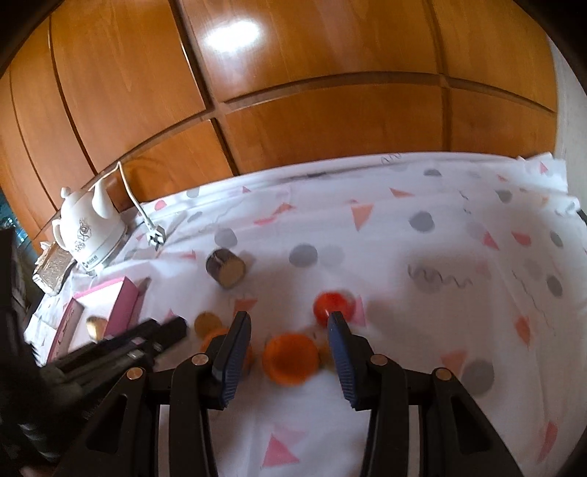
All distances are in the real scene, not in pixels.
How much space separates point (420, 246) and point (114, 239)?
523mm

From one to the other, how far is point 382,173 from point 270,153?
7.24 inches

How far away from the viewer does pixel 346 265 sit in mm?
216

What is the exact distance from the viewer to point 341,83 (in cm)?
25.7

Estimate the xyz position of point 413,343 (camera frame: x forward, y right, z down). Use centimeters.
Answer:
(14.4, 9.5, 6.6)

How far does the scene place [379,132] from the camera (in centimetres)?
30.0

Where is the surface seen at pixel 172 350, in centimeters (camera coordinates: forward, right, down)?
(18.3, -11.1, 9.1)

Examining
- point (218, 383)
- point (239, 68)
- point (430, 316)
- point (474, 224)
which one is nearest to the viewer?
point (218, 383)

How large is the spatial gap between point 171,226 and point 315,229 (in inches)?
10.68

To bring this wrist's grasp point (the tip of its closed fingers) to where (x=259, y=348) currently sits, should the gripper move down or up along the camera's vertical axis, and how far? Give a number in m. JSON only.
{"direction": "down", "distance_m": 0.039}

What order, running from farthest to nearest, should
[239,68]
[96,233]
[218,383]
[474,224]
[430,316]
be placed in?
[96,233] > [239,68] > [474,224] > [430,316] > [218,383]

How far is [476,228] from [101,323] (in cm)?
46.3

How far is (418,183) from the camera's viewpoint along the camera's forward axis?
0.271 meters

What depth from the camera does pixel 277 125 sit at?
0.317m

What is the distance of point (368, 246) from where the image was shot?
0.223 m

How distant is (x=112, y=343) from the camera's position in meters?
0.121

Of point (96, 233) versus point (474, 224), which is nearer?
point (474, 224)

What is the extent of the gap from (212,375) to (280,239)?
19.6cm

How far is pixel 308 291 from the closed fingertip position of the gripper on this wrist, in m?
0.078

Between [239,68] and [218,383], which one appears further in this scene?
[239,68]

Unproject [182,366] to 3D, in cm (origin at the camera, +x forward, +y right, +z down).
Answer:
(6.9, -3.9, 4.0)

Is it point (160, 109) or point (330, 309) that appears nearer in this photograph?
point (330, 309)

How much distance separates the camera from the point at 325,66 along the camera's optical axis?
0.781 ft

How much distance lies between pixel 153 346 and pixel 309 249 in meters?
0.176

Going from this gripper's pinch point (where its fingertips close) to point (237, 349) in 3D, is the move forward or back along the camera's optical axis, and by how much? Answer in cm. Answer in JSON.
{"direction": "back", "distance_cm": 4.3}

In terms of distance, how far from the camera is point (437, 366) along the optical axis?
12.4 cm

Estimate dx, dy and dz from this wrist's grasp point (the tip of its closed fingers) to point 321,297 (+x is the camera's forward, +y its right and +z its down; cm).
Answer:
(4.2, 2.4, -0.4)
